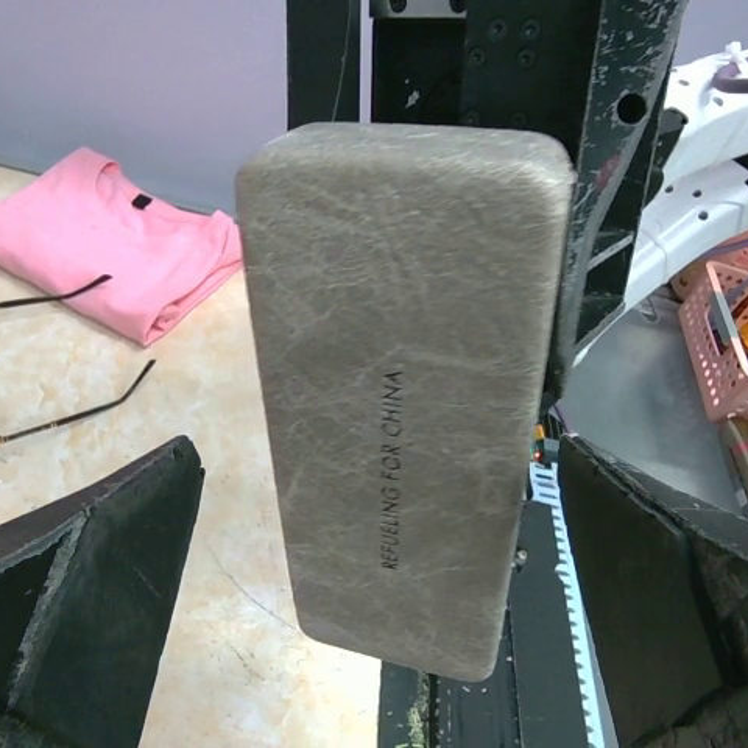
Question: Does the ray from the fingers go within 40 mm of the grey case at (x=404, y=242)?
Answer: No

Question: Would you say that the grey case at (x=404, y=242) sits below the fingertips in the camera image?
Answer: No

